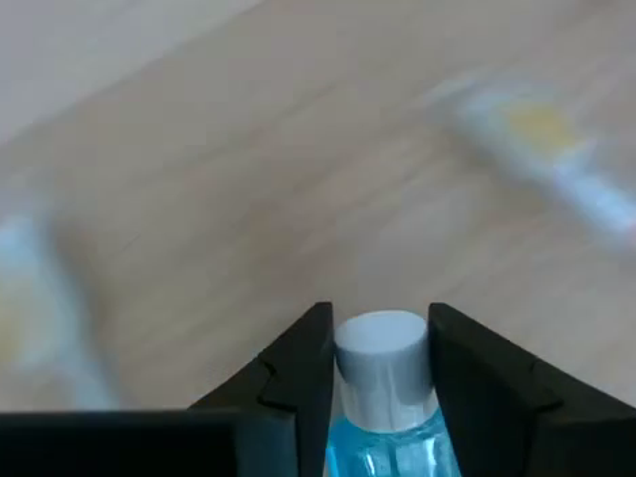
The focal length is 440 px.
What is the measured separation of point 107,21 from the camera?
0.357ft

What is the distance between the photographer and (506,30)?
0.126 m

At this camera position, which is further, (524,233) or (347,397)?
(524,233)

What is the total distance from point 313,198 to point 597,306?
0.099 meters

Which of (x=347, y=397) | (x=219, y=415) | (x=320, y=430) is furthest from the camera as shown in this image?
(x=347, y=397)

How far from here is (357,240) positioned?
0.403 feet

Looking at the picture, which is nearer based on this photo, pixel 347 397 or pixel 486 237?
pixel 347 397

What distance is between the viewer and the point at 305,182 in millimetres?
119

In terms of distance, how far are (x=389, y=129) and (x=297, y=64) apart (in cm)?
3.0

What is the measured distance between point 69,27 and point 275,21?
49 mm

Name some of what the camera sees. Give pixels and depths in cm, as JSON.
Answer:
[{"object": "white cap", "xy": [380, 348], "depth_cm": 9.4}]

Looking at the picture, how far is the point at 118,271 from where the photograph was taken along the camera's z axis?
0.113 metres

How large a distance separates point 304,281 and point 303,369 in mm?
51

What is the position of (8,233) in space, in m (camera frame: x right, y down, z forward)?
(-0.074, -0.001, 0.109)

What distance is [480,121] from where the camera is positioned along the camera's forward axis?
0.126 metres

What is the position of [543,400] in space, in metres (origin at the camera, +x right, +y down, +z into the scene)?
(0.031, 0.022, 0.059)

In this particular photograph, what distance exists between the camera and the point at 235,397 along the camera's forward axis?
0.204 feet

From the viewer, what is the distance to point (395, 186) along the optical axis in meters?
0.124
